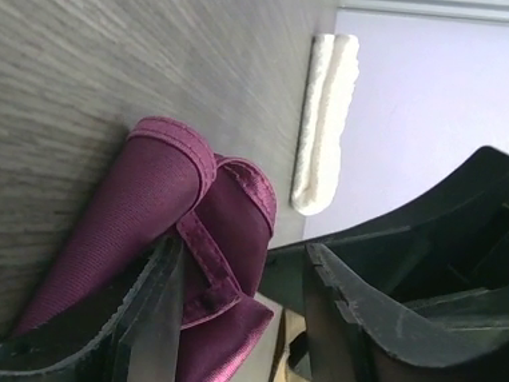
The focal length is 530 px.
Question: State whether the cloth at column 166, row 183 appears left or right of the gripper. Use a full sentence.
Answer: With respect to the fingers, the cloth at column 166, row 183 is located on the left.

